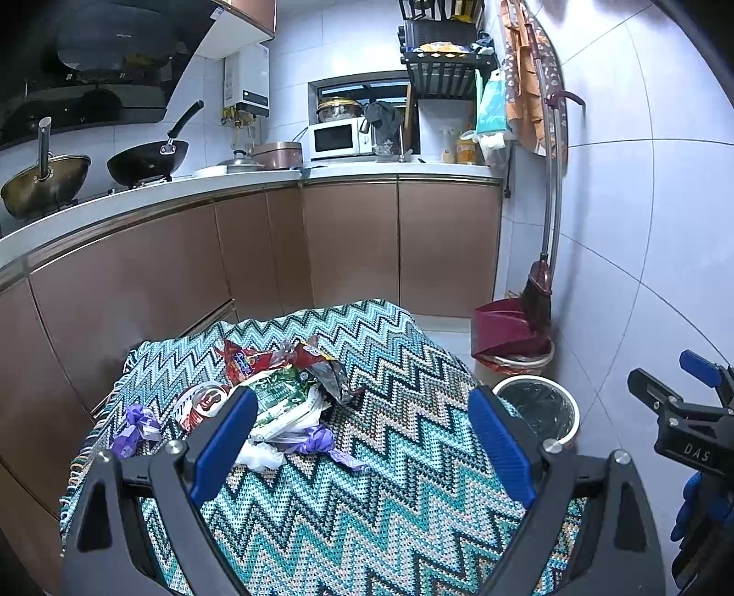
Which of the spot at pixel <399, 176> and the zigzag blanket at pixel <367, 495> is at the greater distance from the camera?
the spot at pixel <399, 176>

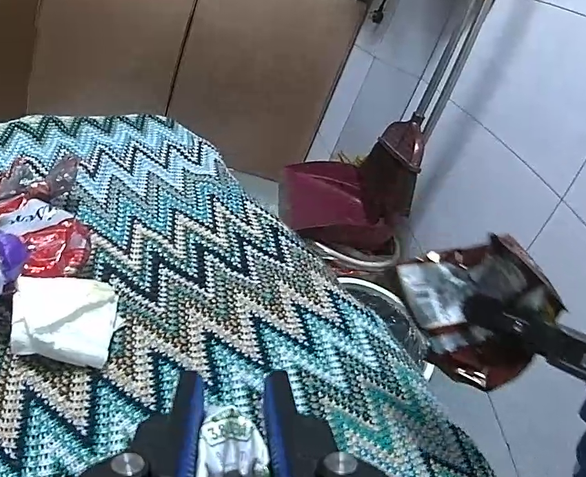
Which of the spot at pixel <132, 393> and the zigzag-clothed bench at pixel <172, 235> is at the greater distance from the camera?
the zigzag-clothed bench at pixel <172, 235>

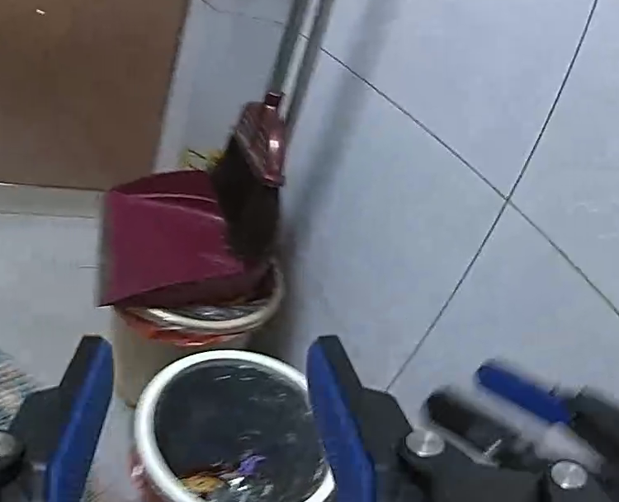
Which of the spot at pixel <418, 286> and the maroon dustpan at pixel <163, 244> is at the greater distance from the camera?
the maroon dustpan at pixel <163, 244>

